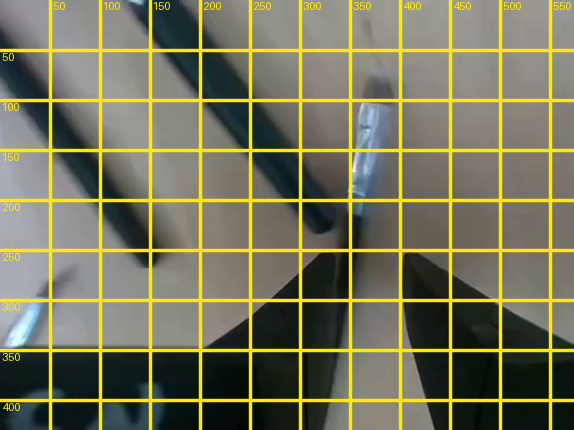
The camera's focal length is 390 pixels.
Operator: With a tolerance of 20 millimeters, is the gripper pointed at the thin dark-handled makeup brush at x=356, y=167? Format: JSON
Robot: {"estimate": false}
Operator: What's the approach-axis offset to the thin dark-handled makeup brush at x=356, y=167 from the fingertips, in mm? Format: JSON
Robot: {"estimate_mm": 9}
